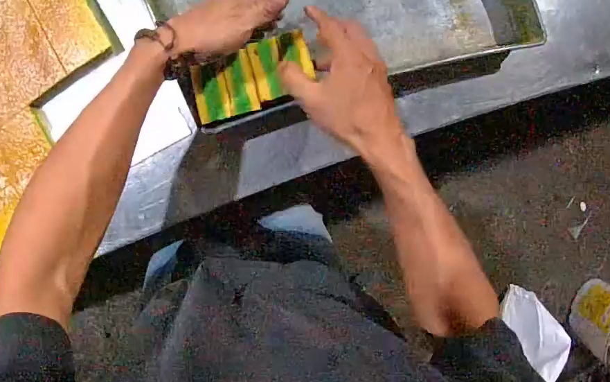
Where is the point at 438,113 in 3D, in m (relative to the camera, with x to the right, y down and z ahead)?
(0.177, -0.105, 0.534)

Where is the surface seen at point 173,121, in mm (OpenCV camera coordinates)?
(-151, -85, 487)

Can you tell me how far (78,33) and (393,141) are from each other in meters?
0.36

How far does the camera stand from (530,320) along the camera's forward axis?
4.473 feet

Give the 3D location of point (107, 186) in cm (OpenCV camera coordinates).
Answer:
(-14.3, -0.7, 29.0)

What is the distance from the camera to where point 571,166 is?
4.799 feet

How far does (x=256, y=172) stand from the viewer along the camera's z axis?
51.0cm

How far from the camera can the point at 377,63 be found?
359 mm

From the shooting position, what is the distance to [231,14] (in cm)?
33.0

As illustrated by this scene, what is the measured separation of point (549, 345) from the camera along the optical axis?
4.197ft

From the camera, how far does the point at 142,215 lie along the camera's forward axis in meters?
0.50

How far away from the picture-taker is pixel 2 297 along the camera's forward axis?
0.743 ft

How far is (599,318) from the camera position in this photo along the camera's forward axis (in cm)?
133.8

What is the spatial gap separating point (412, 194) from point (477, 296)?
107 millimetres
